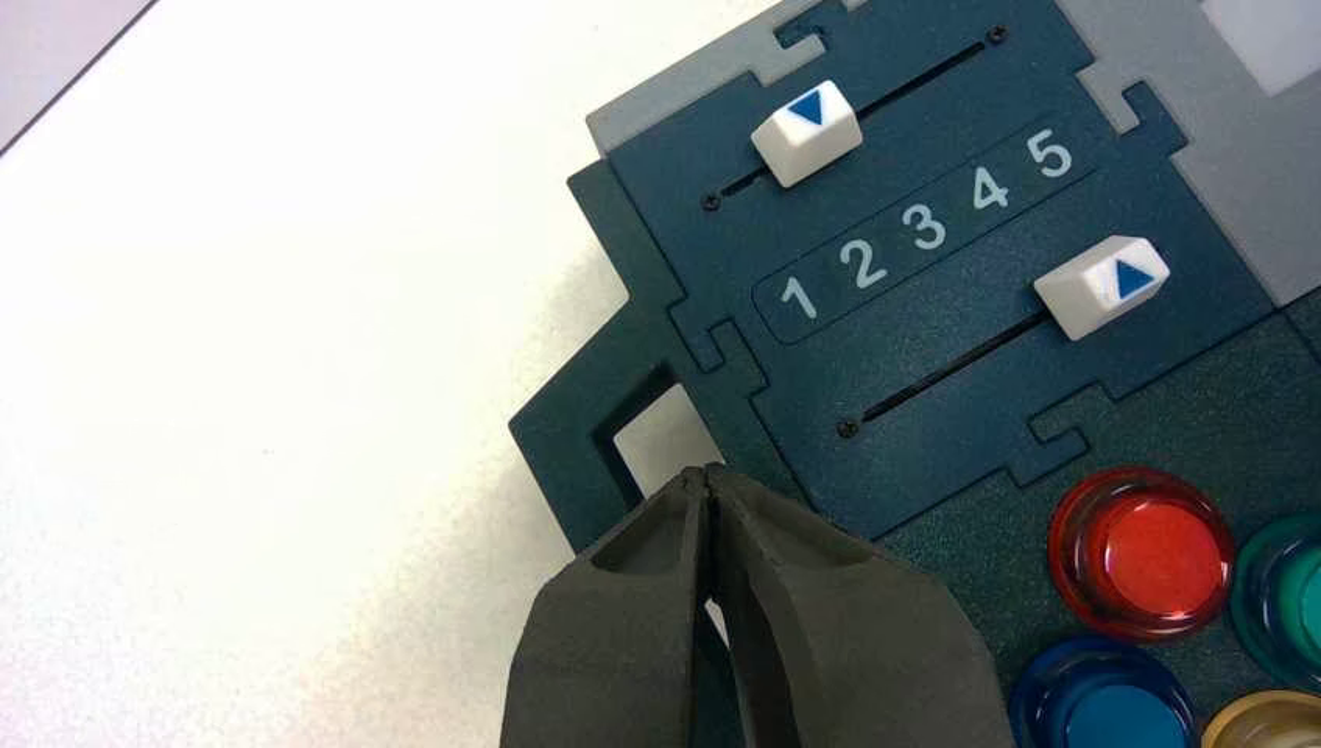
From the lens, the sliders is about 13 cm away.
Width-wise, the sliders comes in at 2 cm.
